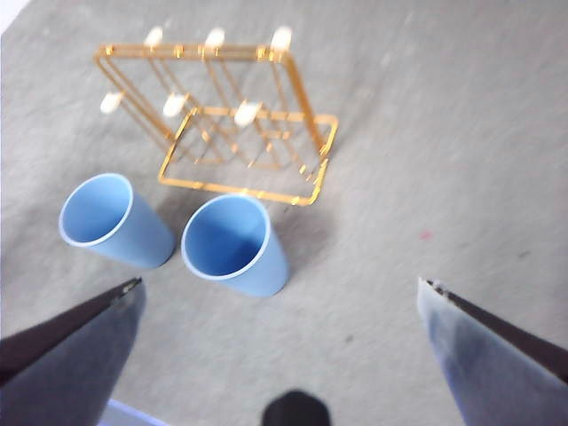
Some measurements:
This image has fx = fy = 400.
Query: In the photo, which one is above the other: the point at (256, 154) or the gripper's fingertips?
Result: the point at (256, 154)
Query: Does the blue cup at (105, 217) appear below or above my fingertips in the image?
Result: above
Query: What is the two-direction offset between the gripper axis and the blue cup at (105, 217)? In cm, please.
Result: 21.0 left and 9.9 down
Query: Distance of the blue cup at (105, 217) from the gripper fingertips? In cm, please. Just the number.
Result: 38.7
